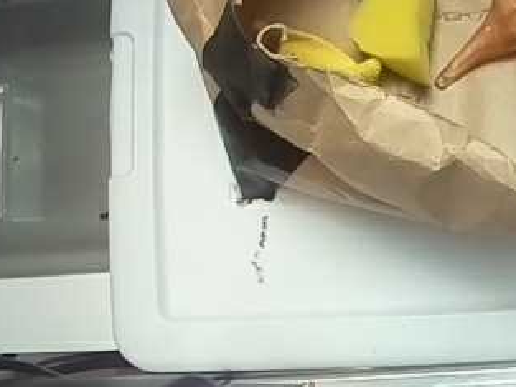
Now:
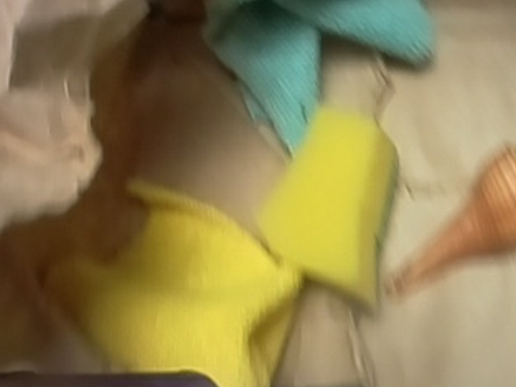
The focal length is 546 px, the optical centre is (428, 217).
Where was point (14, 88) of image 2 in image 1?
out of view
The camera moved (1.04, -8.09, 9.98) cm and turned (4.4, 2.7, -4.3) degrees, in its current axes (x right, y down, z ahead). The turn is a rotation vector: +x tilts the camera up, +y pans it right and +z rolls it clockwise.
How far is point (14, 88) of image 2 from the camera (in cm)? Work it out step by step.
Match in image 1: out of view, so can't triangulate
Depth ≈ 11.9 cm
